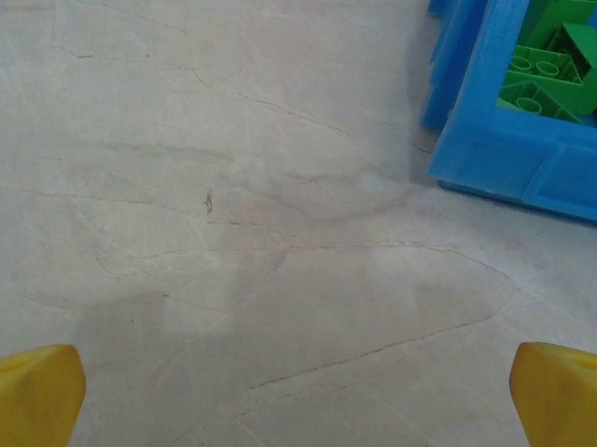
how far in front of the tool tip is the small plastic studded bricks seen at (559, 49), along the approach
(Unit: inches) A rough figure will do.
8 in

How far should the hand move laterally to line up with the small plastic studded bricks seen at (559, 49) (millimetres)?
Right by 162 mm

